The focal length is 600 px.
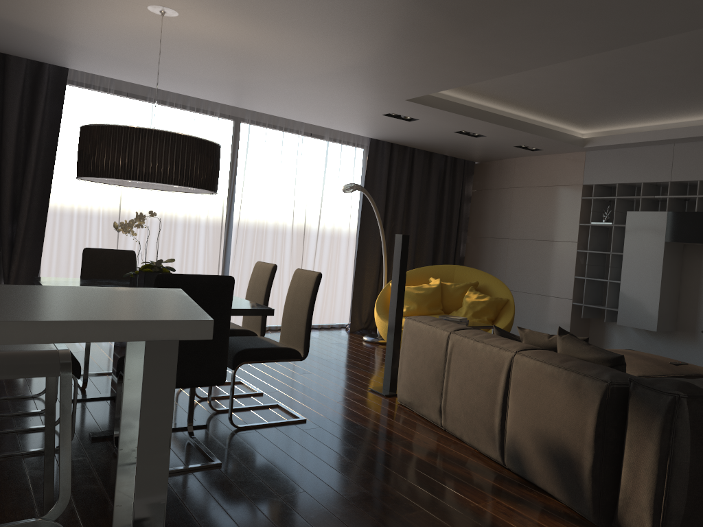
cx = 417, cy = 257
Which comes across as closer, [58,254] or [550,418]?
[550,418]

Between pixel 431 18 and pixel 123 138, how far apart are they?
73.3 inches

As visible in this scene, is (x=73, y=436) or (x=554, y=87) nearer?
(x=73, y=436)

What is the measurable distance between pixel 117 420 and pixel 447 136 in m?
4.90

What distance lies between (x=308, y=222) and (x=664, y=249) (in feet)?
13.8

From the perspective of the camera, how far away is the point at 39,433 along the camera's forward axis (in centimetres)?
328

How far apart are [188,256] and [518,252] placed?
13.5ft

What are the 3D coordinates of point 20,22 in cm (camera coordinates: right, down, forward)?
(-276, -163, 420)

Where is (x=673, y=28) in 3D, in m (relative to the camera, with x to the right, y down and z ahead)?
(1.40, -1.26, 3.32)

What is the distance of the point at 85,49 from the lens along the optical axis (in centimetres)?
473

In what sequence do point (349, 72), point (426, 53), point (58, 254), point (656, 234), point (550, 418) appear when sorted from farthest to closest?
1. point (656, 234)
2. point (58, 254)
3. point (349, 72)
4. point (426, 53)
5. point (550, 418)

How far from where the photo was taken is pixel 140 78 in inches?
217

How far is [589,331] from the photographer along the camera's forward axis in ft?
24.8

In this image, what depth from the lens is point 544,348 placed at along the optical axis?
3373mm

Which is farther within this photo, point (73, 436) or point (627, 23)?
point (627, 23)

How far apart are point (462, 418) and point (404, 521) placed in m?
1.11

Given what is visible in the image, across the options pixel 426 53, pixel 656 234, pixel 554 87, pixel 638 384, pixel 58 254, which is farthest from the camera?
pixel 656 234

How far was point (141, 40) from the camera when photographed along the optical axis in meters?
4.36

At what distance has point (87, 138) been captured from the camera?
341 cm

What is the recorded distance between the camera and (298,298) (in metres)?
4.01

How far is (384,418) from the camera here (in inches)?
161

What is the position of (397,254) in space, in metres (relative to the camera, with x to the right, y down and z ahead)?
(-0.17, -0.03, 4.82)

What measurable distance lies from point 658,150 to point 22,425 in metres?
6.12
